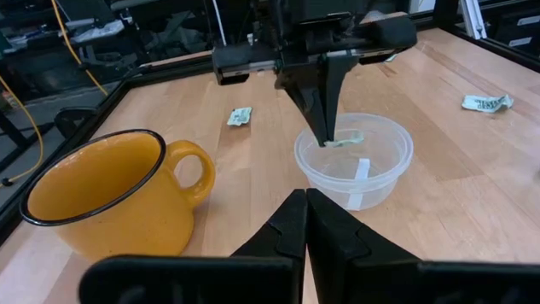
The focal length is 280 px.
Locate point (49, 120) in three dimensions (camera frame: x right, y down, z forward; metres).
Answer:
(-2.245, -0.315, 2.779)

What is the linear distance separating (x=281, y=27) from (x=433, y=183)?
210 millimetres

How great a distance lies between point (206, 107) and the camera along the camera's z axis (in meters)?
0.504

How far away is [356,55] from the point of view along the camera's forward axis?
0.811 ft

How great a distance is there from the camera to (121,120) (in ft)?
1.711

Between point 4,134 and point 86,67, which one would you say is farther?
point 4,134

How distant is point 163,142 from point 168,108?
318mm

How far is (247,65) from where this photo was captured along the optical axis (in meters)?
0.234

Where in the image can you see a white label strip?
(362, 172)

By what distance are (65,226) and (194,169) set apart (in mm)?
183

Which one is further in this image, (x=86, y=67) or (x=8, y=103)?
(x=8, y=103)

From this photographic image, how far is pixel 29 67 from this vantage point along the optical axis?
2897 mm

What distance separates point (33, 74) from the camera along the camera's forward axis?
2947 mm

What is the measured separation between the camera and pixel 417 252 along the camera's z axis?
0.725 feet

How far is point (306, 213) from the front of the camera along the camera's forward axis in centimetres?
8.5

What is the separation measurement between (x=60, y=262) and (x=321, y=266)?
1.033 feet

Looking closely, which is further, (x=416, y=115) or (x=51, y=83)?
(x=51, y=83)

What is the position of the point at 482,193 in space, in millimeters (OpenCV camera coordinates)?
(199, 39, 254)
